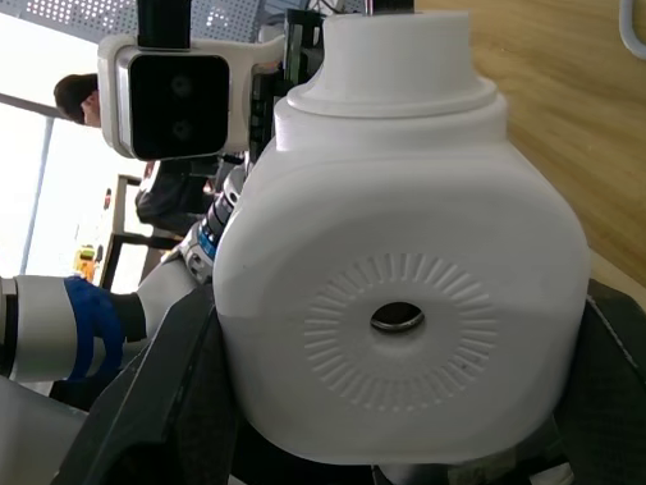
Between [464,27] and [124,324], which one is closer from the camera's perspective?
[464,27]

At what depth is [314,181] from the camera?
0.222ft

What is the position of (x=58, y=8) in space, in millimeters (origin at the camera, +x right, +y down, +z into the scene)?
(-653, -577, 1248)

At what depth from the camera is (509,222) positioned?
68 mm

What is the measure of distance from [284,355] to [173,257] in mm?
293

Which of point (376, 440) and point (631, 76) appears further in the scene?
point (631, 76)

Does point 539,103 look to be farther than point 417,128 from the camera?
Yes

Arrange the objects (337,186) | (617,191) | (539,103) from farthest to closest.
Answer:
(539,103)
(617,191)
(337,186)

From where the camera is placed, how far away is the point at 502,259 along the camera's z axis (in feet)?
0.230

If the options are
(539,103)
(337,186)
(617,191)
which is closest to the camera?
(337,186)

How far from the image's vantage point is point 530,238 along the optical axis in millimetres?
69

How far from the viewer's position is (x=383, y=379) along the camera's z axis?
0.081 metres

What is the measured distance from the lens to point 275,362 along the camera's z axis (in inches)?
3.12

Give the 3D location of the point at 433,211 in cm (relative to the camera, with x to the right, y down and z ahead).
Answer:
(1.5, -0.4, 6.7)

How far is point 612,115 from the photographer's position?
292 mm

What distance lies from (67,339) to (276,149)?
0.944 ft

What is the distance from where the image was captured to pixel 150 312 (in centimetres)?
33.8

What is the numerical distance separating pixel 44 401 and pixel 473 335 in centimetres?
22.6

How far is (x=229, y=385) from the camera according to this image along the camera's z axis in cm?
8.5

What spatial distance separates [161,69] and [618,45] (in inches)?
10.61

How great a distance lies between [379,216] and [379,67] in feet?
0.067

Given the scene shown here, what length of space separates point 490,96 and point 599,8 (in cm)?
31.7

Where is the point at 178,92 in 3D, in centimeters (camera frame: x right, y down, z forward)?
(-5.7, -5.9, 20.0)
